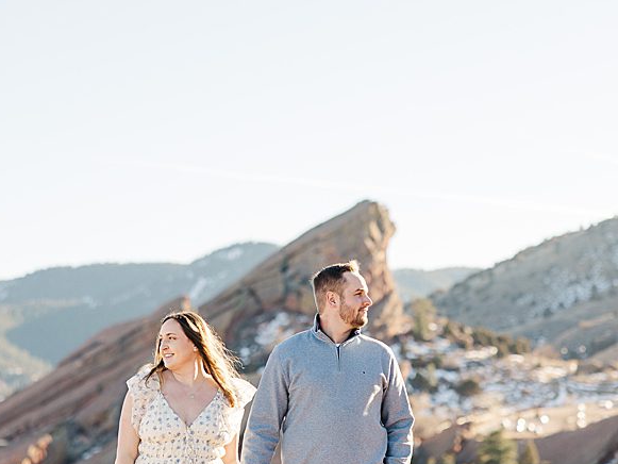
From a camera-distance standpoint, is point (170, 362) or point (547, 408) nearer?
point (170, 362)

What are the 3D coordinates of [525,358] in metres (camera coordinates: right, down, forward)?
(8.17, 4.77, 37.30)

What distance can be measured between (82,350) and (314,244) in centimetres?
1024

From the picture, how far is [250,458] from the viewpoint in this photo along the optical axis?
484 centimetres

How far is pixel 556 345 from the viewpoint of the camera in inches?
2317

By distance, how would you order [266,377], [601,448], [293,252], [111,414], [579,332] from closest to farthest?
[266,377] → [601,448] → [111,414] → [293,252] → [579,332]

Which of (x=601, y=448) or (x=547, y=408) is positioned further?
(x=547, y=408)

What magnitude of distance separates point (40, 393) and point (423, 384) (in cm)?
1240

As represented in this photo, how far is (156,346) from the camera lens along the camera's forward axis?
5.55m

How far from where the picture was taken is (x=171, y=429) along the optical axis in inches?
215

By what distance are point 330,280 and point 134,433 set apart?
1.52 m

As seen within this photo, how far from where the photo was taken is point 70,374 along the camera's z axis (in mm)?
31668

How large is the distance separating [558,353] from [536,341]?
1313cm

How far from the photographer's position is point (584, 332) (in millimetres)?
60464

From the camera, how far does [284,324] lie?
99.8 feet

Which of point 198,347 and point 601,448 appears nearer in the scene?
point 198,347

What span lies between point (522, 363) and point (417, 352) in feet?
17.8

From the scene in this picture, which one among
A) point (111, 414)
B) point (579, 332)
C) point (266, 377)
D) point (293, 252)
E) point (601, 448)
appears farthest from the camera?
point (579, 332)

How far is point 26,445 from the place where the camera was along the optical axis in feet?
84.7

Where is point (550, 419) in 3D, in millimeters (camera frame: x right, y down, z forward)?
(6626, 5171, 27200)

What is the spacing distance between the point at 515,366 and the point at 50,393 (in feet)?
52.6

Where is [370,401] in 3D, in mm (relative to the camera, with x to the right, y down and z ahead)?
(308, 851, 4897)

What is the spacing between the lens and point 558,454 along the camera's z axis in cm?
2266
